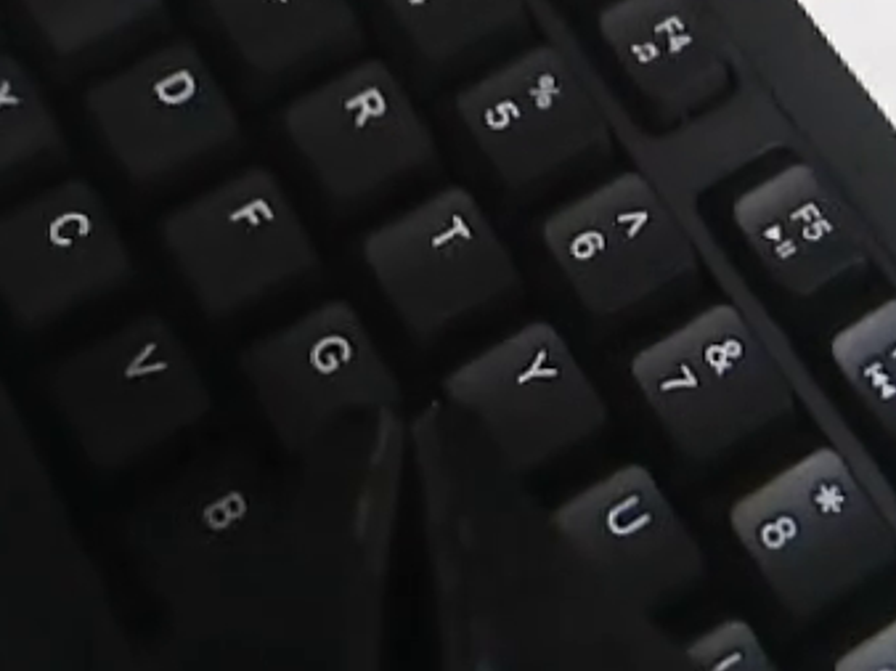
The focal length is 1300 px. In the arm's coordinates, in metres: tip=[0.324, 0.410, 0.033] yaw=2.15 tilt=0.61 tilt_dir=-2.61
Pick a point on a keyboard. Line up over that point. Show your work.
Keyboard: at (155, 72)
Spot straight below the gripper: (391, 567)
Offset right in the picture ≈ -0.030 m
Offset up in the picture ≈ 0.057 m
Picture right, in the arm's axes = (cos(yaw), sin(yaw)) = (cos(2.15), sin(2.15)) = (-0.547, 0.837)
Picture up, in the arm's axes = (-sin(yaw), cos(yaw)) = (-0.837, -0.547)
Move = offset right · picture right + offset up · picture up = -0.030 · (-0.547, 0.837) + 0.057 · (-0.837, -0.547) = (-0.031, -0.056) m
New position = tip + move = (0.324, 0.410) + (-0.031, -0.056) = (0.293, 0.354) m
Distance to move = √((-0.031)² + (-0.056)²) = 0.064 m
Lined up before the move (within 0.02 m)? 0.064 ≥ 0.02, so no
